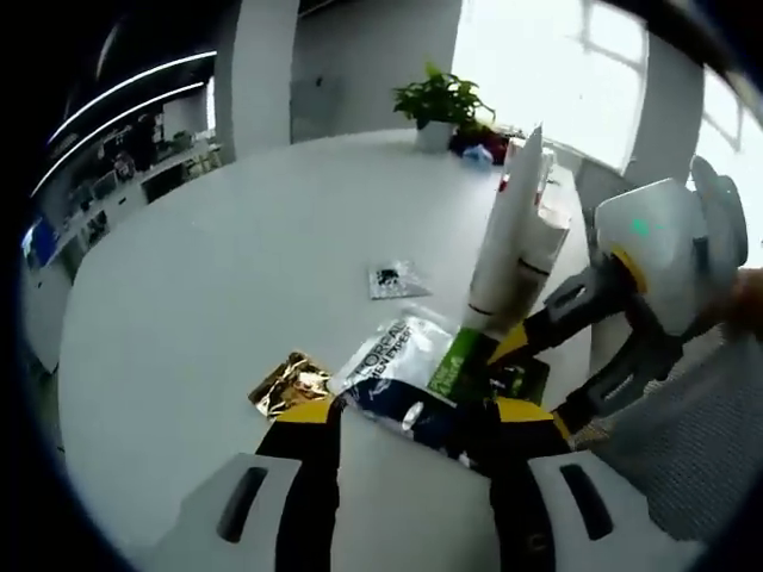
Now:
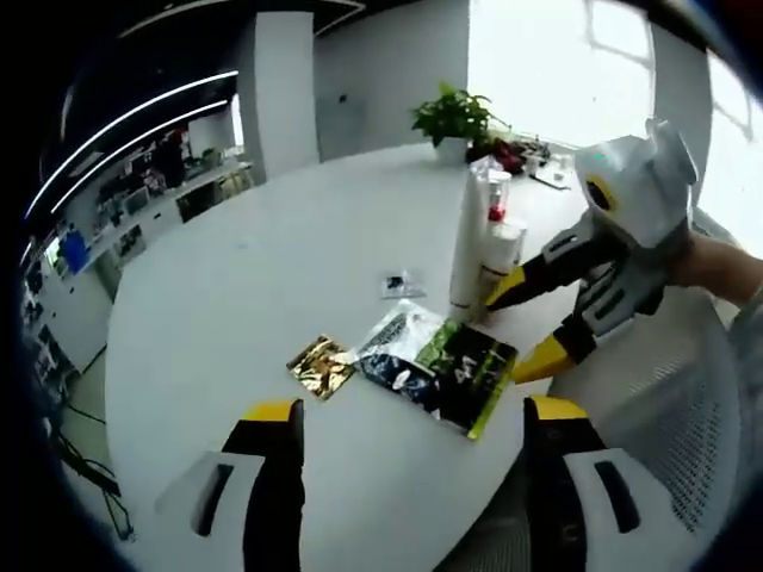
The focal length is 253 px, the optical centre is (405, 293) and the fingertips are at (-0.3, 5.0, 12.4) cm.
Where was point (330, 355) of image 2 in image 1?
[308, 382]
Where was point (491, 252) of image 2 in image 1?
[533, 244]
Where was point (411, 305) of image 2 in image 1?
[415, 309]
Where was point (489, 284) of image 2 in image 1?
[523, 285]
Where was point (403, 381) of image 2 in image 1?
[415, 417]
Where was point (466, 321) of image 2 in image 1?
[487, 330]
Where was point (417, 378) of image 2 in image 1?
[434, 411]
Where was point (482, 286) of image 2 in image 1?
[514, 287]
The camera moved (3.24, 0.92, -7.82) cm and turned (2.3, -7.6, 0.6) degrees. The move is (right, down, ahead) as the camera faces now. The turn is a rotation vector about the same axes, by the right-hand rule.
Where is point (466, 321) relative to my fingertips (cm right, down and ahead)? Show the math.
Same point in image 1: (487, 330)
Lens distortion: small
Without the rotation = (487, 330) rotated by (-2.3, 7.6, -0.6) degrees = (527, 342)
Parallax in x = 527 − 466 = 61 px
Pixels from centre = 527 − 405 = 122 px
Depth = (focal length × move right − pixels from centre × move ahead) ÷ parallax = (253 × 3.24 − 122 × (-7.82)) ÷ 61 = (819.72 − (-954.04)) ÷ 61 = 1773.76 ÷ 61 = 29.1 cm
Right of the camera = (x − centre x) × depth ÷ focal length = (466 − 405) × 29.1 ÷ 253 = 7.0 cm
Down from the camera = (y − centre y) × depth ÷ focal length = (321 − 293) × 29.1 ÷ 253 = 3.2 cm
Offset = (right, down, depth) − fingertips = (7.0, 3.2, 29.1) − (-0.3, 5.0, 12.4) = (7.3, -1.8, 16.7) cm
Between the fingers? no
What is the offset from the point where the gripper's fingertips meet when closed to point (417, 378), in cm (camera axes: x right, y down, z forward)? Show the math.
Same point in image 1: (434, 411)
Lens distortion: small
Without the rotation = (434, 411) rotated by (-2.3, 7.6, -0.6) degrees = (471, 426)
Parallax in x = 471 − 417 = 54 px
Pixels from centre = 471 − 405 = 66 px
Depth = (focal length × move right − pixels from centre × move ahead) ÷ parallax = (253 × 3.24 − 66 × (-7.82)) ÷ 54 = (819.72 − (-516.12)) ÷ 54 = 1335.84 ÷ 54 = 24.7 cm
Right of the camera ≈ 1.2 cm
Down from the camera ≈ 8.7 cm
Offset = (right, down, depth) − fingertips = (1.2, 8.7, 24.7) − (-0.3, 5.0, 12.4) = (1.5, 3.7, 12.3) cm
Between the fingers? no
